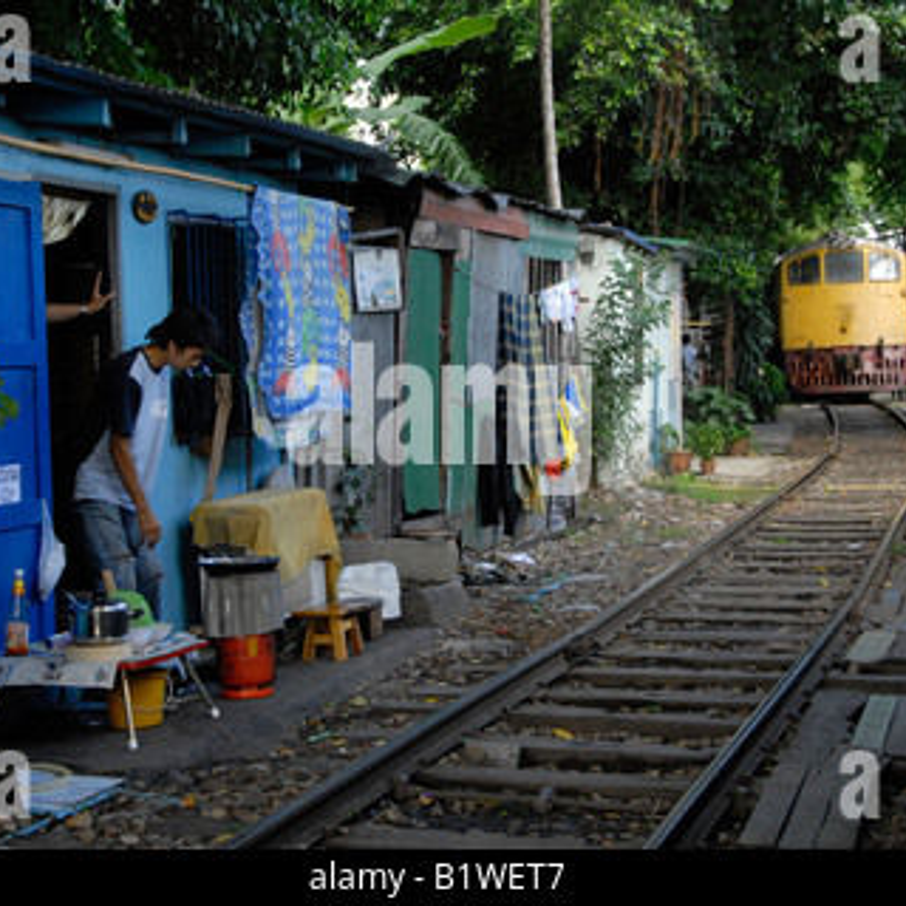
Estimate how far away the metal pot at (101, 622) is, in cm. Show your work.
Edges: (74, 619), (130, 619)
True size ≈ 27.0 cm
Size in pixels = 130 − 74 = 56 px
Focal length ≈ 1280 px
Distance from the camera = focal length × true size / size in pixels = 1280 × 27.0 / 56 = 617.1 cm
